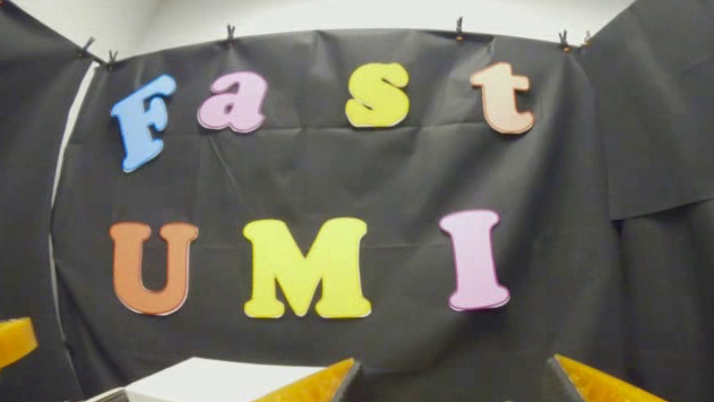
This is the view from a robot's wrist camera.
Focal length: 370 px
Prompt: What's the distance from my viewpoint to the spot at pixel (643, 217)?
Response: 70 cm

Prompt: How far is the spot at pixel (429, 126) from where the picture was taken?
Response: 102 cm

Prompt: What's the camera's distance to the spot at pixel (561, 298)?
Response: 82 cm

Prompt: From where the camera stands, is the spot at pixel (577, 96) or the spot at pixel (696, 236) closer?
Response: The spot at pixel (696, 236)

